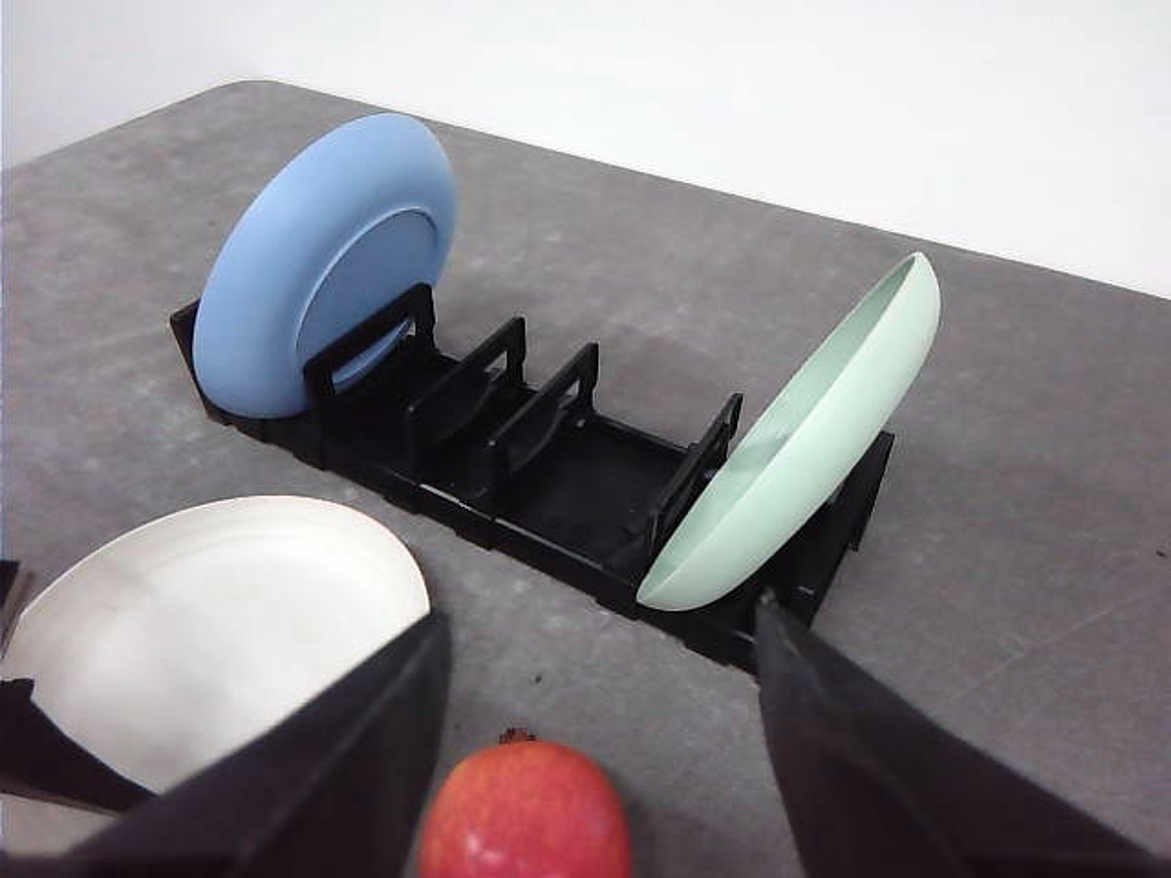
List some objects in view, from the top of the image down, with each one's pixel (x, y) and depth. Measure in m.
1. blue plate: [363, 214], 0.418 m
2. light green plate: [826, 417], 0.288 m
3. black dish rack: [577, 494], 0.484 m
4. white plate: [183, 639], 0.416 m
5. red pomegranate: [522, 805], 0.283 m

